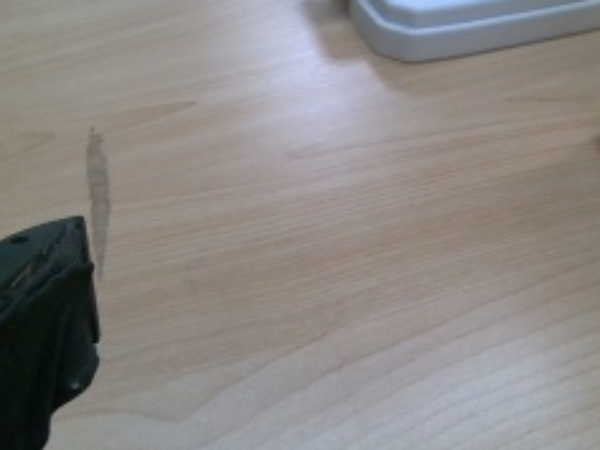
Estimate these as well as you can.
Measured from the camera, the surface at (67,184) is 25.1 centimeters away.
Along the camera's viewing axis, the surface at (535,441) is 17.3 centimeters out.
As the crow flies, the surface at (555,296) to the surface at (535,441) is 5.7 centimeters.
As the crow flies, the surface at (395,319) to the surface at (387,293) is 1.1 centimeters.
